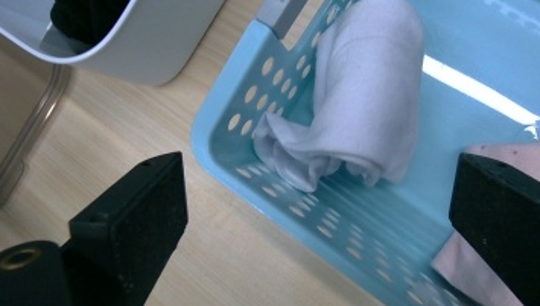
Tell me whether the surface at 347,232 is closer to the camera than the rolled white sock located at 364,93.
No.
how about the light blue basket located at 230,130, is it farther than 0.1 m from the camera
Yes.
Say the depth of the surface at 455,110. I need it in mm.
Looks like 193 mm.
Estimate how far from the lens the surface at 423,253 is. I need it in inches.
Roughly 7.6 in from the viewpoint.
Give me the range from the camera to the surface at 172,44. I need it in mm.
The surface at 172,44 sits about 211 mm away.
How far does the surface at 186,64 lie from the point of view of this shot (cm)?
It's roughly 24.1 cm from the lens.
